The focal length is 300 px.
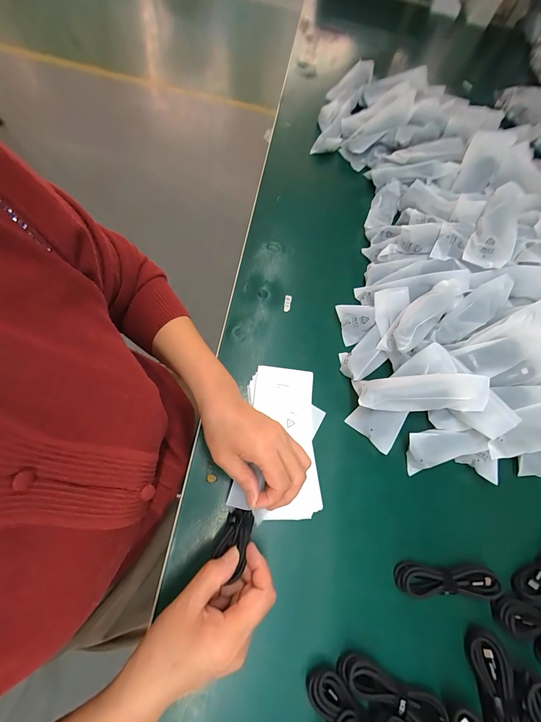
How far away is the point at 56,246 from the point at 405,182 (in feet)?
1.95

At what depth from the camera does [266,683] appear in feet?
0.98

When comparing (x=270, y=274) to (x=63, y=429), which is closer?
(x=63, y=429)

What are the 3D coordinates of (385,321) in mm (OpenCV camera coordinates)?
(169, -59, 449)

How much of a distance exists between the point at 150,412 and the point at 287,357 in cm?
21.7

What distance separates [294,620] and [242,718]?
0.289 ft

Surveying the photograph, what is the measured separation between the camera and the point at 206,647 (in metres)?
0.23

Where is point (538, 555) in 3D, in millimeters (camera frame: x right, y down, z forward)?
(327, 237, 370)

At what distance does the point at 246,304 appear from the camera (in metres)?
0.46

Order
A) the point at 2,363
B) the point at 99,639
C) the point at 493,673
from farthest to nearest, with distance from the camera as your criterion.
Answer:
1. the point at 99,639
2. the point at 493,673
3. the point at 2,363

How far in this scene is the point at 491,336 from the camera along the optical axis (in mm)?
395

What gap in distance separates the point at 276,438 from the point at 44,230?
243 mm

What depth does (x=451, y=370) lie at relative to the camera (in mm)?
387

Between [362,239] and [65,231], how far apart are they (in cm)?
48.1

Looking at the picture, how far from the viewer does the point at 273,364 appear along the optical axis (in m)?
0.42

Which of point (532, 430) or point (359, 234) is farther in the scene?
point (359, 234)

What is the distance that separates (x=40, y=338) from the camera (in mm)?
188

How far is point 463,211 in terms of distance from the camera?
0.48 m

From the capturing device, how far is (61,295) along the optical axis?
20.7 centimetres

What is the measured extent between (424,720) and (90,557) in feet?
1.14

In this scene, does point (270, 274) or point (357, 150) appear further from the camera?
point (357, 150)

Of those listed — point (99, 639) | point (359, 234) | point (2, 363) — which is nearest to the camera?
point (2, 363)

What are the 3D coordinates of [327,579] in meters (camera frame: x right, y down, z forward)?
(0.065, 0.250, 0.346)
